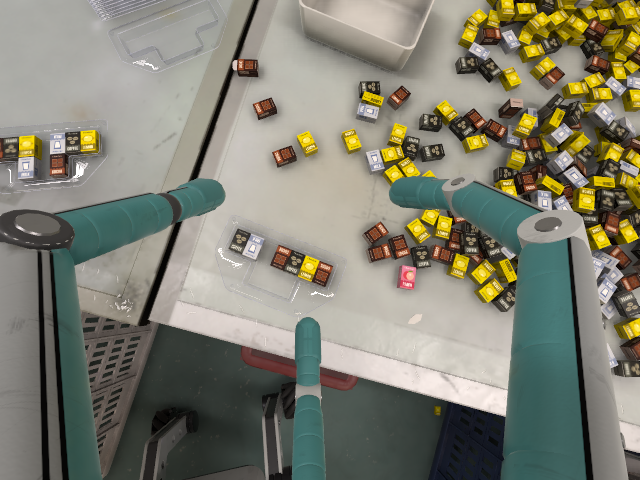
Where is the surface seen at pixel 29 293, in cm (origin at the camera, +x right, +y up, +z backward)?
(-5.4, -1.0, -6.1)

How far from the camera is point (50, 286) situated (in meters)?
0.064

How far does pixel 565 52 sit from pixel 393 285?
1.358 ft

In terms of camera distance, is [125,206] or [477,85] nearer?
[125,206]

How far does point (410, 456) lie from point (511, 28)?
1.132 meters

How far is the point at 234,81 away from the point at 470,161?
31.6 cm

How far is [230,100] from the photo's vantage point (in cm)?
41.1

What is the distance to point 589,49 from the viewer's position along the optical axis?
0.452 m

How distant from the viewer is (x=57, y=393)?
50 millimetres

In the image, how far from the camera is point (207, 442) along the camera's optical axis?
1.006 m

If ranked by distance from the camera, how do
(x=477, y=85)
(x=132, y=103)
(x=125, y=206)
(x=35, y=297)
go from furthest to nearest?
(x=477, y=85)
(x=132, y=103)
(x=125, y=206)
(x=35, y=297)

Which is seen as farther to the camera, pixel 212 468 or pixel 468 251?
pixel 212 468

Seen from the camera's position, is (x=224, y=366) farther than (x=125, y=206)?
Yes

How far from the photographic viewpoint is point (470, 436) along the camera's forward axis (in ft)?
3.014

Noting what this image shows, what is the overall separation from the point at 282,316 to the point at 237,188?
15.9 centimetres

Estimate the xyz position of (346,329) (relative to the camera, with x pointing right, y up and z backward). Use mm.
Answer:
(30, -100, -367)

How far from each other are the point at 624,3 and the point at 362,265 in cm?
51.6

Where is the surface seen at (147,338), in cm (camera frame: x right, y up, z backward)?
(-53.4, -30.5, -102.0)

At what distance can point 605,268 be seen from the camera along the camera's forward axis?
0.381 meters

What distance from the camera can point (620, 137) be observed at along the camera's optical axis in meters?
0.410

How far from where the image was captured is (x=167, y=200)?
12.2 cm

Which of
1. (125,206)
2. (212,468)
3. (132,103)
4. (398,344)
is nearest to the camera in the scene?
(125,206)

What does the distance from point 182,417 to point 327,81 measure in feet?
3.215
